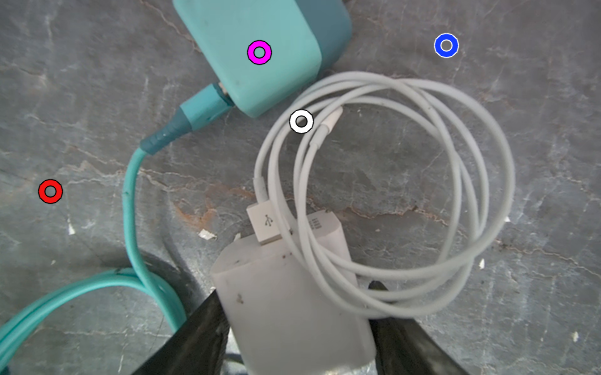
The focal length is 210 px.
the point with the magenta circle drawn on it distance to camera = 7.0 cm
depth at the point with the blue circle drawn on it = 9.6 cm
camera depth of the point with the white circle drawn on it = 9.5 cm
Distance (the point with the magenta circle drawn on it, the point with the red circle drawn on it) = 10.8 cm
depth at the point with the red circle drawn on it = 9.2 cm
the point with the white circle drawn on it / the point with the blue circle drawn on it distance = 7.4 cm
